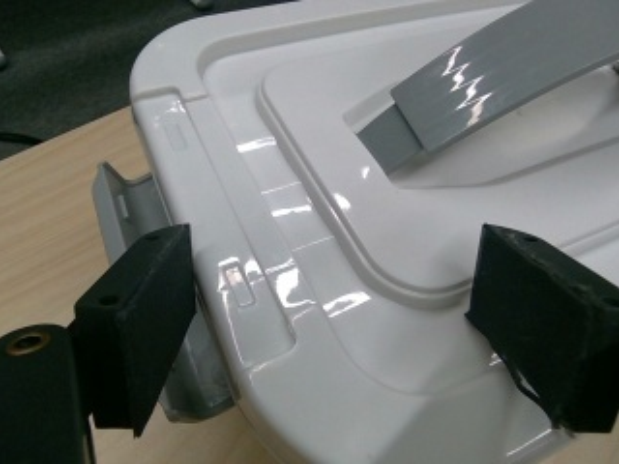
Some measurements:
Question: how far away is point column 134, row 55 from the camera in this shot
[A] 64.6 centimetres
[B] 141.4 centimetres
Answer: B

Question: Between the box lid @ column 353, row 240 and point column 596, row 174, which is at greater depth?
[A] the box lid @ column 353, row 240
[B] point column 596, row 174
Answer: B

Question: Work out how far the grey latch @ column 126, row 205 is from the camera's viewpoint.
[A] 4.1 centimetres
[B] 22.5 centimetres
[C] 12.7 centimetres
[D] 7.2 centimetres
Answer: C

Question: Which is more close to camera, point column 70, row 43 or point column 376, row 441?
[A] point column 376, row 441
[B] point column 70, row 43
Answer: A

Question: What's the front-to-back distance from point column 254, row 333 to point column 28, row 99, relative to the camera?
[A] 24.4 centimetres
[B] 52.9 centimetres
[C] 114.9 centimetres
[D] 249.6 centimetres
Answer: C

